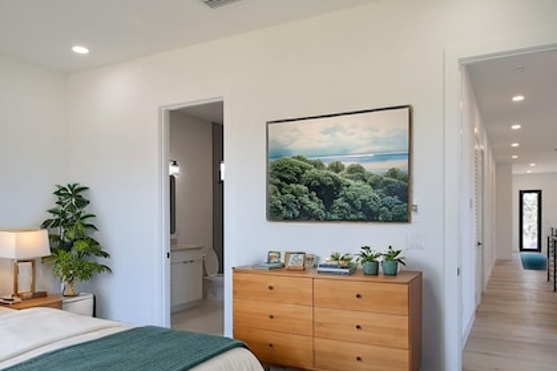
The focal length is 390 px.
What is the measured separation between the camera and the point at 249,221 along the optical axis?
138 inches

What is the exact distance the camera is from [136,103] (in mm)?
4310

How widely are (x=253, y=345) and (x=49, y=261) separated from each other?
2.67m

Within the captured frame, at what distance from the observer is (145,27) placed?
3628 mm

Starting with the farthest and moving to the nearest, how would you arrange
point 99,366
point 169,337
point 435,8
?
point 435,8
point 169,337
point 99,366

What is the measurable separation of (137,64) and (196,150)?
2174mm

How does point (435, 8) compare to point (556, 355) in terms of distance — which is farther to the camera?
point (556, 355)

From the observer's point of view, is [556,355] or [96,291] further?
[96,291]

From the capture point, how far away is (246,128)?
3595 millimetres

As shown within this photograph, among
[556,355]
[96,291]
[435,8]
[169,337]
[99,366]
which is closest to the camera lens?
[99,366]

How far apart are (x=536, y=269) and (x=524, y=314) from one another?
17.8 feet

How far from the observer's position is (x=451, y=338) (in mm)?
2620

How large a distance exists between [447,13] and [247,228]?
7.55ft

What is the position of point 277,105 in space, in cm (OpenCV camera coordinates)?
(0, -68, 346)

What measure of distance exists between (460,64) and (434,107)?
13.6 inches

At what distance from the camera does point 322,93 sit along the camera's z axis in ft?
10.7

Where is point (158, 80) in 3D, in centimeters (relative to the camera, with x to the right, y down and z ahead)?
(-120, -105, 418)

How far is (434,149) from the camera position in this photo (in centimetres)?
277

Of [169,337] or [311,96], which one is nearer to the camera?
[169,337]

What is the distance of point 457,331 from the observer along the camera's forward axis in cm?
261

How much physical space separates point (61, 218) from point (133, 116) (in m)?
1.38

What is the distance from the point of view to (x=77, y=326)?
250 centimetres

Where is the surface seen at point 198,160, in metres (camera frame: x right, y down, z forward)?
(-1.26, -0.38, 6.44)
